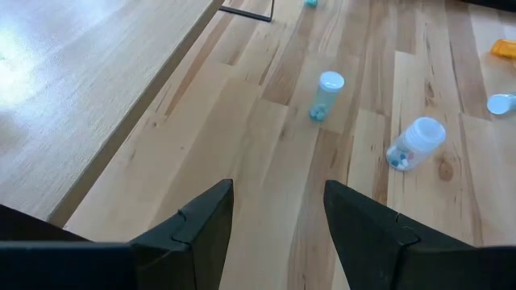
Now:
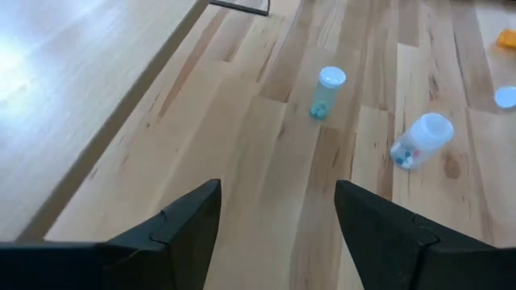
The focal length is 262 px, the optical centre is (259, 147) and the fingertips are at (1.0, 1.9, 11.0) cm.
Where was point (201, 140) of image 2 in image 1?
[206, 140]
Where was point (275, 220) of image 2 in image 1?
[275, 218]
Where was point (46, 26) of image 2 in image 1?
[67, 30]
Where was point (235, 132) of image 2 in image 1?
[239, 133]
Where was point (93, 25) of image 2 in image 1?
[111, 29]
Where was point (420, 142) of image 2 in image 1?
[414, 145]
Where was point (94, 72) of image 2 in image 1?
[113, 72]
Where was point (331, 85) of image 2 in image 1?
[330, 89]
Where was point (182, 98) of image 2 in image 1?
[188, 99]
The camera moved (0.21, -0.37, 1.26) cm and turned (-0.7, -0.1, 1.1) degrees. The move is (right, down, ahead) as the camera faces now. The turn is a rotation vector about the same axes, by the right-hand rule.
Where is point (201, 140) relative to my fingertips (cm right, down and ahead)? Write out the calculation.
In image 1: (206, 140)
Lens distortion: small
Without the rotation = (206, 140) rotated by (0.7, 0.1, -1.1) degrees = (206, 138)
Disparity in x = 206 - 201 = 5 px, too small to triangulate
Depth by eye ≈ 29.1 cm
Right of the camera = (x - centre x) * depth / focal length = (201 - 259) * 29.1 / 262 = -6.4 cm
Down from the camera = (y - centre y) * depth / focal length = (140 - 147) * 29.1 / 262 = -0.8 cm
From the fingertips = (right, down, depth) - fingertips = (-6.4, -0.8, 29.1) - (1.0, 1.9, 11.0) = (-7.4, -2.7, 18.1) cm
Between the fingers? no
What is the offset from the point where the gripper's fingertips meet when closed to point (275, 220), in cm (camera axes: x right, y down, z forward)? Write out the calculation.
In image 1: (275, 218)
Lens distortion: small
Without the rotation = (275, 218) rotated by (0.7, 0.1, -1.1) degrees = (277, 214)
Disparity in y = 214 - 220 = -6 px, too small to triangulate
Depth by eye ≈ 25.0 cm
Right of the camera = (x - centre x) * depth / focal length = (275 - 259) * 25.0 / 262 = 1.5 cm
Down from the camera = (y - centre y) * depth / focal length = (220 - 147) * 25.0 / 262 = 7.0 cm
From the fingertips = (right, down, depth) - fingertips = (1.5, 7.0, 25.0) - (1.0, 1.9, 11.0) = (0.5, 5.1, 14.0) cm
Between the fingers? no
